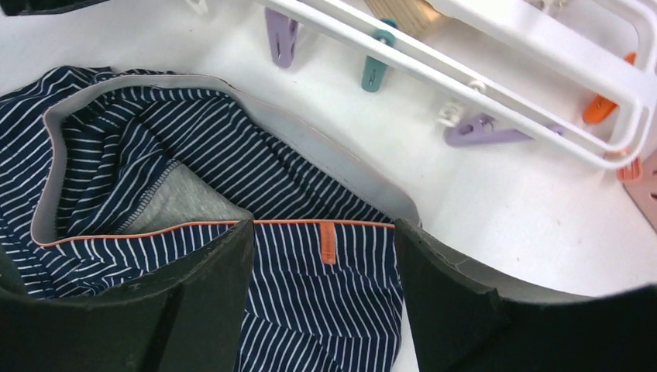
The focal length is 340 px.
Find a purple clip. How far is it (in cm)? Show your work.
Location: (281, 26)
Endpoints: (269, 39), (296, 35)
Apparent span = sqrt((296 - 269)^2 + (39 - 35)^2) = 27 px
Physical span ≈ 1.9 cm
Depth = focal length * physical span / apparent span = 340 * 1.9 / 27 = 23.9 cm
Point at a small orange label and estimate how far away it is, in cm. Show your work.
Location: (327, 228)
Endpoints: (326, 221), (329, 263)
Apparent span = sqrt((329 - 326)^2 + (263 - 221)^2) = 42 px
Physical span ≈ 3.0 cm
Depth = focal length * physical span / apparent span = 340 * 3.0 / 42 = 24.3 cm
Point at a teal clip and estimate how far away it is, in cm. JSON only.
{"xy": [370, 71], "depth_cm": 24.1}
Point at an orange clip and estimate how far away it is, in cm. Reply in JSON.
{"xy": [600, 108], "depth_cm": 28.2}
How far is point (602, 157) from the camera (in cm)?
23.1
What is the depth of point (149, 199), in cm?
22.2
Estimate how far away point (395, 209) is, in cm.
26.6
